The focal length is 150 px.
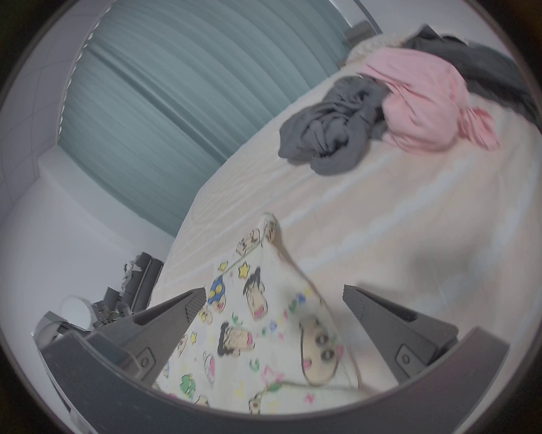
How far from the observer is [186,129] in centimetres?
112.9

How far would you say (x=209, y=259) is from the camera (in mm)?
314

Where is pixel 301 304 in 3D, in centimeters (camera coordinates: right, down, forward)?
(2.7, 7.7, 11.5)

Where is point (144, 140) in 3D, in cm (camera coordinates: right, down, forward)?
(-132.6, -80.6, 112.2)

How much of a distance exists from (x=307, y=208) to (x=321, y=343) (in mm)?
156

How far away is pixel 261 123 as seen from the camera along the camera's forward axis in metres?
1.17

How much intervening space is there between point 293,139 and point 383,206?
0.17 meters

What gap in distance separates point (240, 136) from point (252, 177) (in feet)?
3.45

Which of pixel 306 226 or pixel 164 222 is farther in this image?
pixel 164 222

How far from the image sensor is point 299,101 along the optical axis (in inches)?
27.93

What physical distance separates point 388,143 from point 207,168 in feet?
5.17

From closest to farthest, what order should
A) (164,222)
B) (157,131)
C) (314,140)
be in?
1. (314,140)
2. (157,131)
3. (164,222)

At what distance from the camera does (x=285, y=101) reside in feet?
3.43

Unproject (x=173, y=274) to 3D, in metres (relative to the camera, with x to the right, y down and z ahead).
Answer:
(-0.355, 0.208, 0.450)

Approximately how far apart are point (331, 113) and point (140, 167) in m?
2.03

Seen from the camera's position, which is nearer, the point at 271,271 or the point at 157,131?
the point at 271,271

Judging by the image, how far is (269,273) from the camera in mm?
154

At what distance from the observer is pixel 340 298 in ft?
0.35

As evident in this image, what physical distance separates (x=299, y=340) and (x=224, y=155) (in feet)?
4.99

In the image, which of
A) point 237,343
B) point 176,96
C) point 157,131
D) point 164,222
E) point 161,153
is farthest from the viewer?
point 164,222

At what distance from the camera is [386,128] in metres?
0.14

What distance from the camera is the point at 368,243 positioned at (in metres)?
0.12
